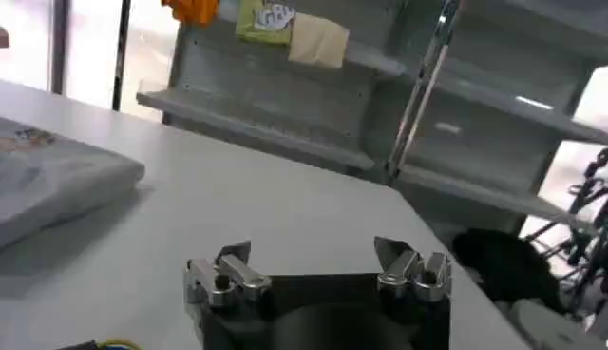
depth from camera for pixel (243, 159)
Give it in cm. Approximately 57.8 cm
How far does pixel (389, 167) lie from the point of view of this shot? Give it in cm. Approximately 111.5 cm
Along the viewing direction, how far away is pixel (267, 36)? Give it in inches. Approximately 41.6 in
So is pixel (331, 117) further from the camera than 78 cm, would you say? Yes
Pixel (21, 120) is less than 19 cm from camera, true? No
